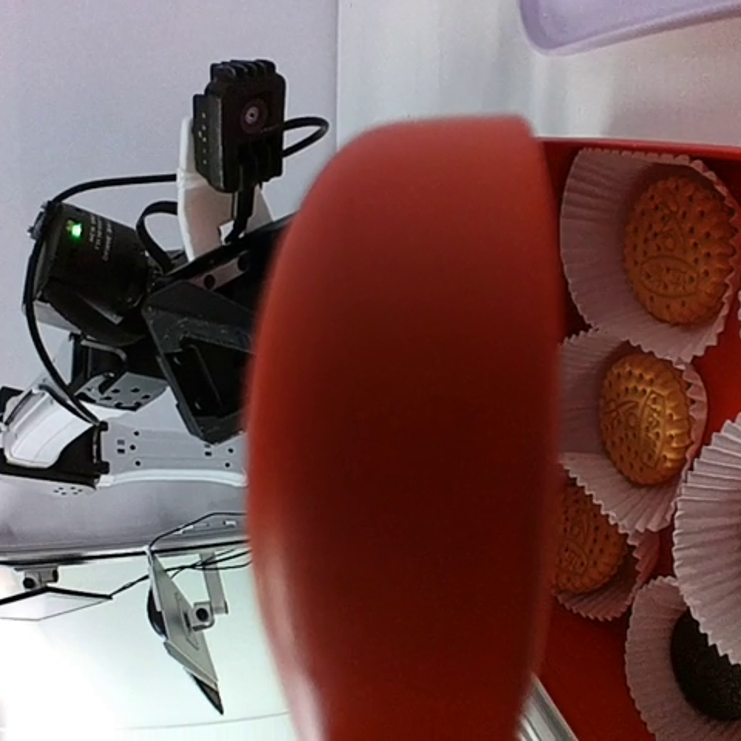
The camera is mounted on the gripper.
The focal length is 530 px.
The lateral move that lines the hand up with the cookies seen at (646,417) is 0.08 m to the right.
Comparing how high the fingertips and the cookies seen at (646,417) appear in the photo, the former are lower.
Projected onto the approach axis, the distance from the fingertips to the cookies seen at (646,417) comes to 0.09 m.
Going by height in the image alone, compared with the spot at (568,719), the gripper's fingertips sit higher.
